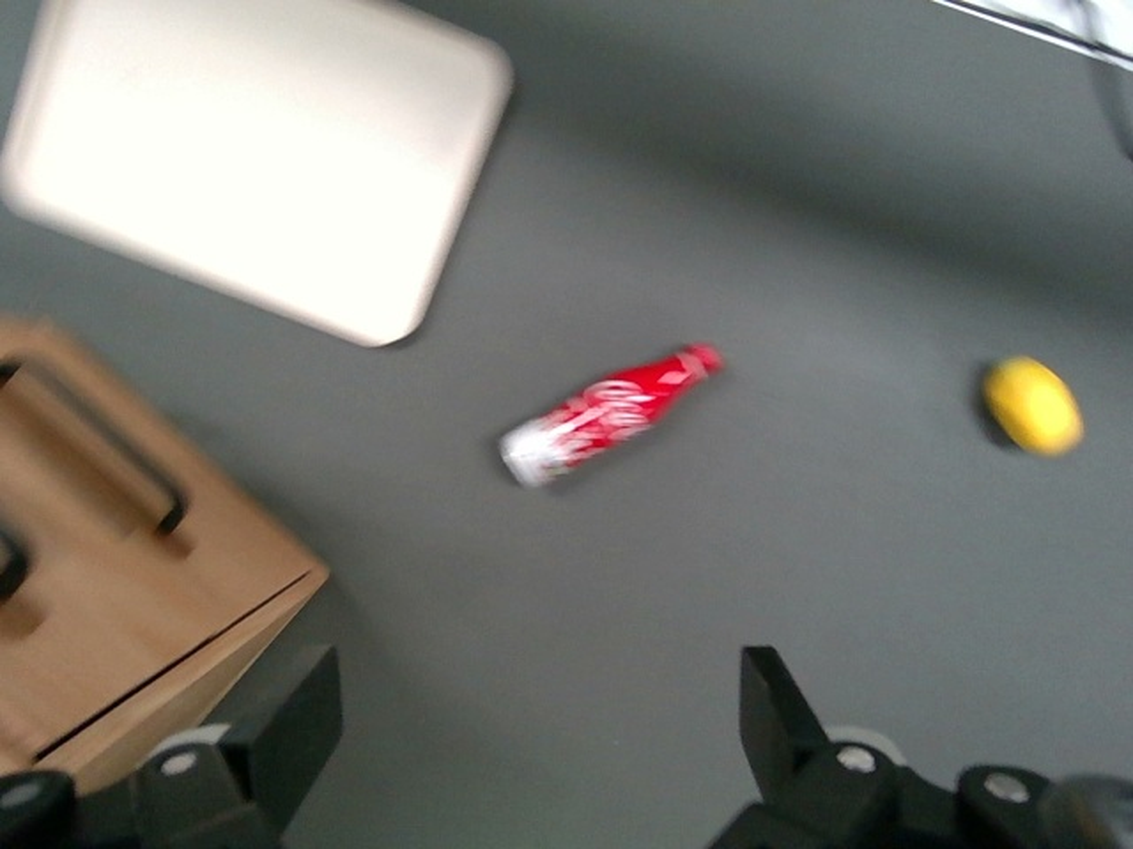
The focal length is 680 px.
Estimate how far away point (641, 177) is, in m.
0.581
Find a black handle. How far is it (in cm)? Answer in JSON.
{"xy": [172, 515], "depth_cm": 49.4}
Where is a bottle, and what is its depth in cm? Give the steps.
Location: (611, 413)
Edge pixels: (508, 468), (717, 352)
Size in pixels = √((717 − 508)² + (468 − 352)²) = 239 px
True size ≈ 20.5 cm
Depth = focal length × true size ÷ size in pixels = 680 × 20.5 ÷ 239 = 58.3 cm
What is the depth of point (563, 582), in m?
0.619
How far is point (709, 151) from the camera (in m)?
0.578
